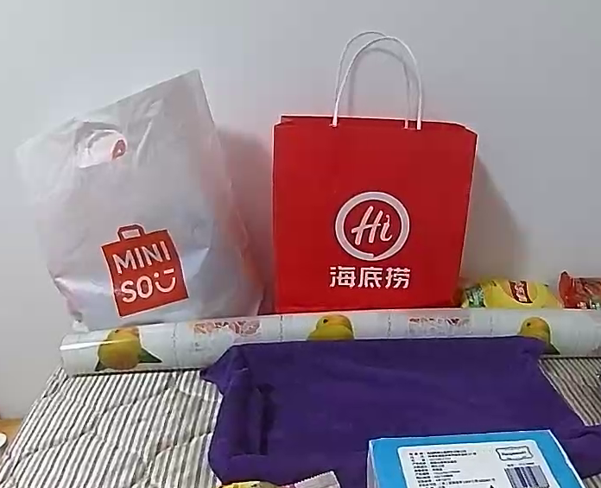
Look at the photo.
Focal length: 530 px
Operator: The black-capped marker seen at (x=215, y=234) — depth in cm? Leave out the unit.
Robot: Not visible.
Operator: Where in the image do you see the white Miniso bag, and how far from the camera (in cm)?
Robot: (x=139, y=218), 58.1 cm
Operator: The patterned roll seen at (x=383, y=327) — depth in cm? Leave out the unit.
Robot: 59.8
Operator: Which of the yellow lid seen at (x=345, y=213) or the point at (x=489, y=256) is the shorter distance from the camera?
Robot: Not in this picture.
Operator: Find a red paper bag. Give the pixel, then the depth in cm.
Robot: (x=373, y=218), 61.3 cm
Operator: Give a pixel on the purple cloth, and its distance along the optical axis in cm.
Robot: (x=383, y=392), 54.2 cm
